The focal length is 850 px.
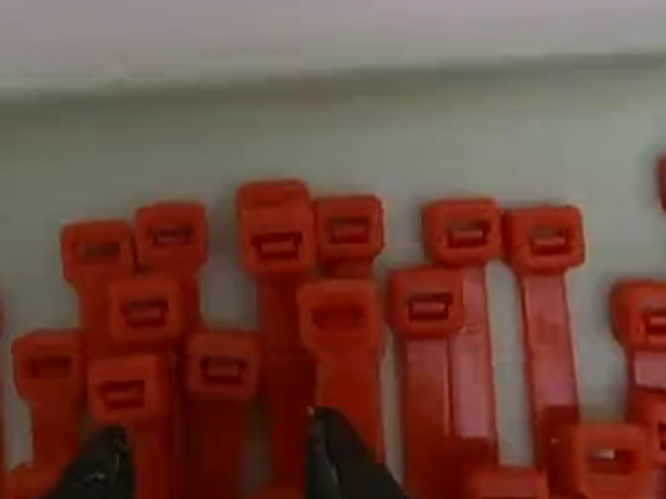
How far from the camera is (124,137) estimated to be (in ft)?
0.371

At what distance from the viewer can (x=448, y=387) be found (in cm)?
11.3

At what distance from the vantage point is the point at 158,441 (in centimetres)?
10.5

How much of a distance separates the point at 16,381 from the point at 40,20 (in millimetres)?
51

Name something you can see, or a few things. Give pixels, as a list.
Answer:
- tie heads (145, 307)

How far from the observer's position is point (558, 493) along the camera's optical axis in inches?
4.34

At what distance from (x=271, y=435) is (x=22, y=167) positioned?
49 millimetres

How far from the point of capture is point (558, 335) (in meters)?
0.115

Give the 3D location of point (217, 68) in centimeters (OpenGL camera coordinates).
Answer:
(-1.5, 2.4, -10.9)

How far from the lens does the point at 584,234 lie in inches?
4.42

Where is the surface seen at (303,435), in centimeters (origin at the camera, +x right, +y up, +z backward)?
(-0.4, -2.3, -10.9)

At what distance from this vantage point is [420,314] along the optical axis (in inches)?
4.36

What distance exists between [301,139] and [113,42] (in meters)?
0.031

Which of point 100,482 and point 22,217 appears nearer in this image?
point 100,482

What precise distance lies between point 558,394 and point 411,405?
0.019 m

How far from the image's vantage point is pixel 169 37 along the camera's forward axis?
11.7cm
